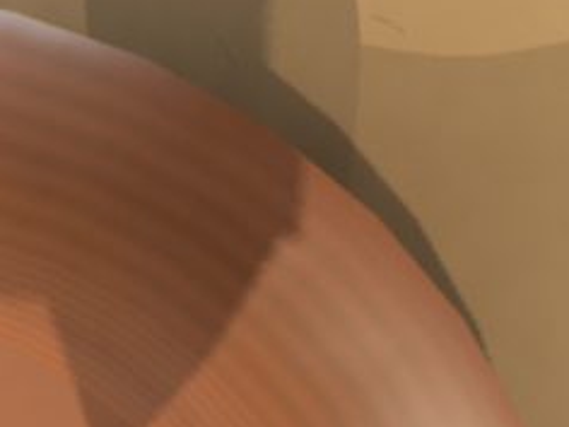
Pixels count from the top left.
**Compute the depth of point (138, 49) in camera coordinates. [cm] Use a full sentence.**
From where the picture was taken, point (138, 49) is about 14.6 centimetres away.

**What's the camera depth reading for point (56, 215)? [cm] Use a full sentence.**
The camera's distance to point (56, 215) comes out to 13.6 centimetres.

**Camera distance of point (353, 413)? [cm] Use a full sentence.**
From the lens, point (353, 413) is about 14.3 centimetres away.

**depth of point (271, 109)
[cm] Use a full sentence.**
The distance between the lens and point (271, 109) is 14.9 centimetres.

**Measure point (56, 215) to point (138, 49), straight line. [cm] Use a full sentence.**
Going straight from point (56, 215) to point (138, 49) covers 2.4 centimetres.

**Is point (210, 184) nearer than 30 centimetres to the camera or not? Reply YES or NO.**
YES

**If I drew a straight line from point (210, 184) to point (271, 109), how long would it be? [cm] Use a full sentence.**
distance from point (210, 184) to point (271, 109) is roughly 1.7 centimetres

